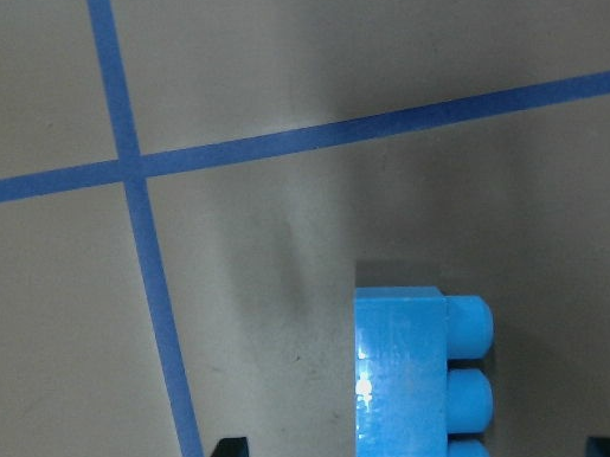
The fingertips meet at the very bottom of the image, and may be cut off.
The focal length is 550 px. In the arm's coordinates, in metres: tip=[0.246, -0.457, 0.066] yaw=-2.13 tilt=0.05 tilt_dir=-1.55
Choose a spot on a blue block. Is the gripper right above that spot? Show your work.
Blue block: at (405, 418)
Spot straight below the gripper: (408, 399)
Offset right in the image ≈ -0.001 m
Offset up in the image ≈ -0.006 m
Image right, in the arm's axes = (cos(yaw), sin(yaw)) = (cos(-2.13), sin(-2.13)) = (-0.531, -0.848)
Image up, in the arm's axes = (-sin(yaw), cos(yaw)) = (0.848, -0.531)
Move = offset right × image right + offset up × image up = -0.001 × (-0.531, -0.848) + (-0.006) × (0.848, -0.531) = (-0.005, 0.004) m
New position = tip + move = (0.246, -0.457) + (-0.005, 0.004) = (0.241, -0.453) m
Distance to move = √((-0.005)² + 0.004²) = 0.006 m
Lined up (within 0.02 m)? 0.006 < 0.02, so yes
